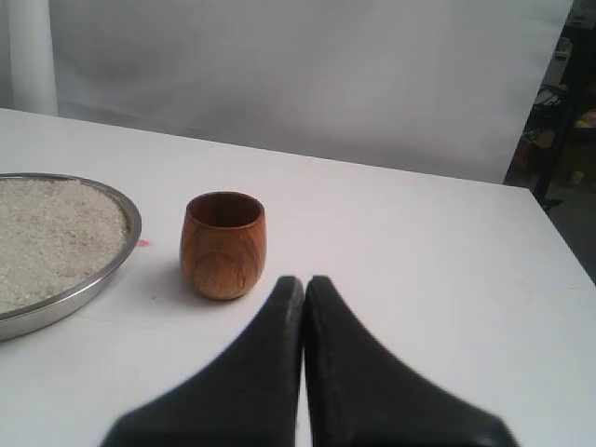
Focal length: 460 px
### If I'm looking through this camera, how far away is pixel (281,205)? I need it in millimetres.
564

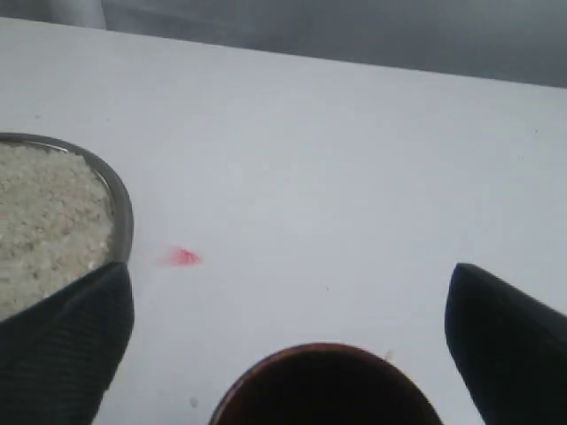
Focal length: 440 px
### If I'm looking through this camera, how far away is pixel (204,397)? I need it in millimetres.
199

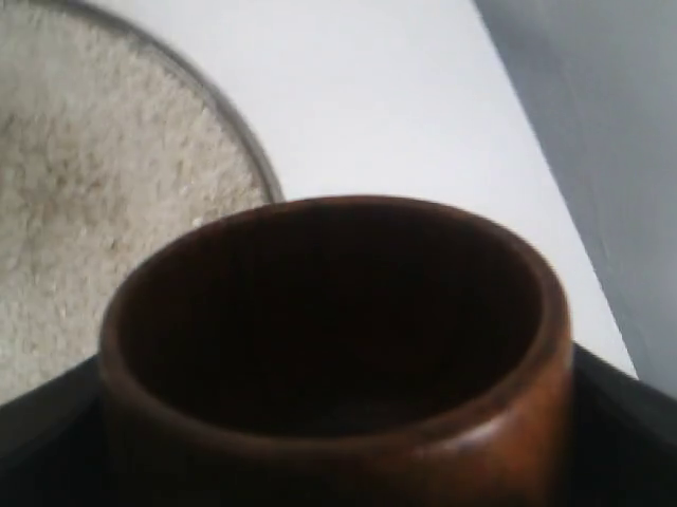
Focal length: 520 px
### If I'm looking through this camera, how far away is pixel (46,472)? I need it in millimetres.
71

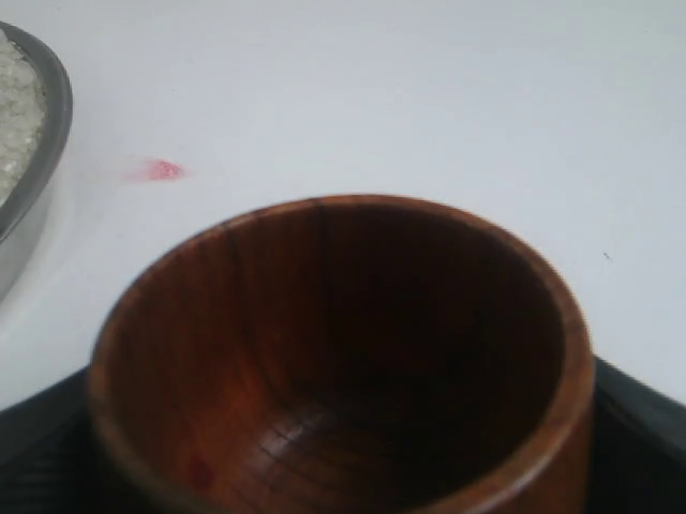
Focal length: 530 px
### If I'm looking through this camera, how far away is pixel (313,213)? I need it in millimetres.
108

